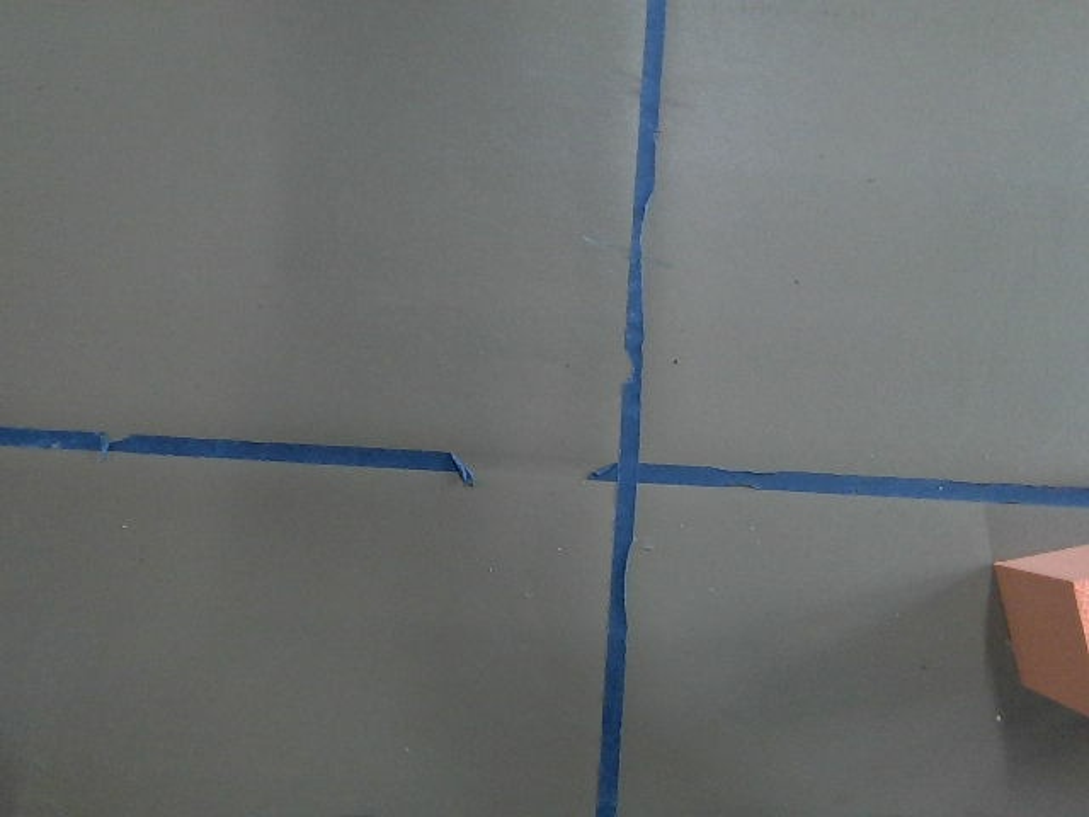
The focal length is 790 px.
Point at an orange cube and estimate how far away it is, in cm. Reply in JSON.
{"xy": [1045, 588], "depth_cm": 34.7}
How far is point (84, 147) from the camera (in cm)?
41.5
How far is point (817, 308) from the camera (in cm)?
39.8
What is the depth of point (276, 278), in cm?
40.7
